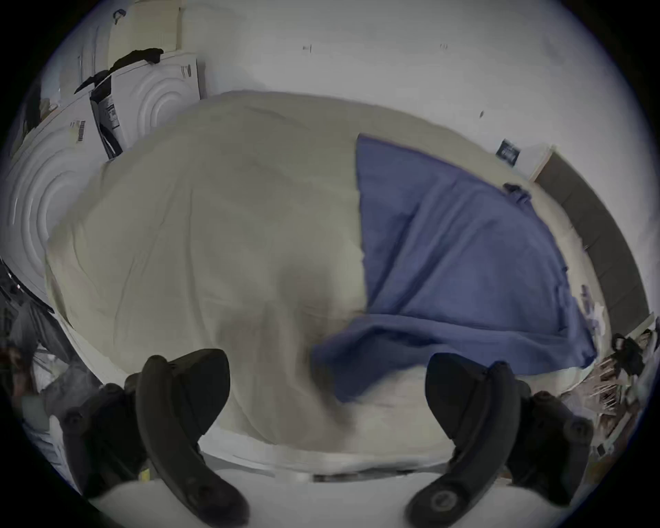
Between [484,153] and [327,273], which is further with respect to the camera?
[484,153]

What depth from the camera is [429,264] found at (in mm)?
215

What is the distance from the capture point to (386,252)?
221 mm

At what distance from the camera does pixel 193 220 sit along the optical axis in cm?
21.3

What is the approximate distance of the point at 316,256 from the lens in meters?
0.204

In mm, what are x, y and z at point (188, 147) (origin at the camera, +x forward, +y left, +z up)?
(320, 330, 272)

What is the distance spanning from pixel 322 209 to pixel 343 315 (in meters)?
0.134

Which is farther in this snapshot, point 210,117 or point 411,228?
point 210,117

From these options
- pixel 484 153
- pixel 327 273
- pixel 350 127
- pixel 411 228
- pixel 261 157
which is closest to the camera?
pixel 327 273

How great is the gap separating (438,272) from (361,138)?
34.2 centimetres

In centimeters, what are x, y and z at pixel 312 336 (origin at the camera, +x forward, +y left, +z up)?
(17.2, 1.6, -6.6)

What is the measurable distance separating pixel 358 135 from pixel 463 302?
0.406 meters

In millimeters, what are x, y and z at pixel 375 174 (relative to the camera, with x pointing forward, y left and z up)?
(299, -75, 152)

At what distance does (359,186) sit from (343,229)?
0.314ft

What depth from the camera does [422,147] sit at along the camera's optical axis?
1.442 ft

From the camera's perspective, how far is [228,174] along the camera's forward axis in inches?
10.46

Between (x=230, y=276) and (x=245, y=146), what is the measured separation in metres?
0.291

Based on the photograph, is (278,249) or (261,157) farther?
(261,157)

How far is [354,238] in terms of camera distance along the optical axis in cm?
22.4

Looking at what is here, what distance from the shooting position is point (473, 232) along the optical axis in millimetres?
248

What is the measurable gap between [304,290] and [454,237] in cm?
21.5

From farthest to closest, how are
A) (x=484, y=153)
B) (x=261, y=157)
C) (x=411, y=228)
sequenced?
(x=484, y=153)
(x=261, y=157)
(x=411, y=228)

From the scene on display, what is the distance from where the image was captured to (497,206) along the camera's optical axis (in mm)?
304
